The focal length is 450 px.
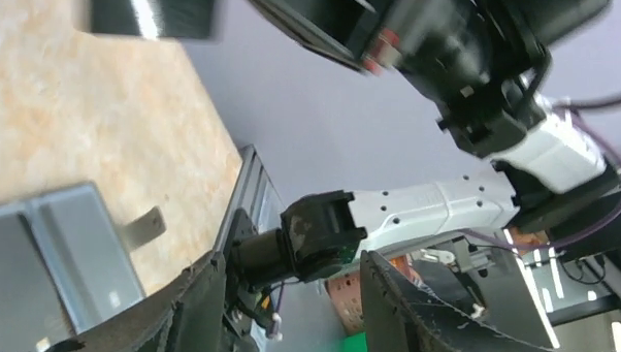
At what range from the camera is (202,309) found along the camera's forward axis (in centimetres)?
10.4

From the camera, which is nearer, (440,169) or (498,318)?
(440,169)

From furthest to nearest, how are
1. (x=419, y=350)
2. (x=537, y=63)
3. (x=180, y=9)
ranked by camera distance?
(x=537, y=63), (x=180, y=9), (x=419, y=350)

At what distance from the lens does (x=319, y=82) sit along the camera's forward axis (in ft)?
2.464

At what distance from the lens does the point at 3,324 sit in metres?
0.208

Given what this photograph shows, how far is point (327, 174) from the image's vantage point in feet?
2.739

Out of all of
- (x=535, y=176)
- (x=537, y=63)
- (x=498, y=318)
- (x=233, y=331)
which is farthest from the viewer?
(x=498, y=318)

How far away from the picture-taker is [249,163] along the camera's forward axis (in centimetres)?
75.2

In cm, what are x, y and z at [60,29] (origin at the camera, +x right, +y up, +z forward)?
(-21.2, 12.4, 37.3)

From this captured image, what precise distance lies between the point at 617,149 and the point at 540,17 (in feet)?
2.273

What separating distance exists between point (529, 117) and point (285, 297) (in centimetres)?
44.6

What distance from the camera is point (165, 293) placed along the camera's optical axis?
9.9 cm

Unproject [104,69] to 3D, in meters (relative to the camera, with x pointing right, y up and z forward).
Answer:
(-0.196, 0.101, 0.420)

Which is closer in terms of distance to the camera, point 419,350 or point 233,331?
point 419,350

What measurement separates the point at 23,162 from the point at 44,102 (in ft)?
0.205

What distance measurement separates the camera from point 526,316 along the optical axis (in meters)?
1.012

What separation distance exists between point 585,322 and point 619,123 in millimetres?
4638

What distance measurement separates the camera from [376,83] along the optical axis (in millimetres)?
748

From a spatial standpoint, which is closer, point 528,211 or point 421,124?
point 528,211

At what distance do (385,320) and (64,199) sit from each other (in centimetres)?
25.4

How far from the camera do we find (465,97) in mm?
309

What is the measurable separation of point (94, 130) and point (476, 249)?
3.083 feet

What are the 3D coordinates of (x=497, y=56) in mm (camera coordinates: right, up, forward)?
(120, 77, 296)
